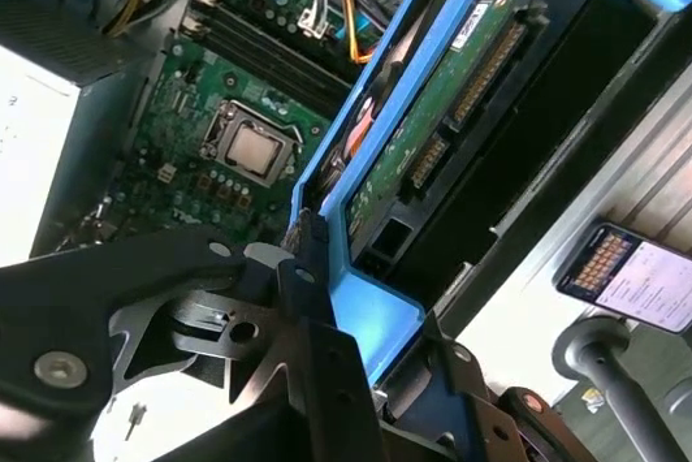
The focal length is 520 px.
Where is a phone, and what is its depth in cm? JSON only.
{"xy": [619, 272], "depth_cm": 48.7}
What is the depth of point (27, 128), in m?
0.275
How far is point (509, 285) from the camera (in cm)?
50.8
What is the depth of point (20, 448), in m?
0.064
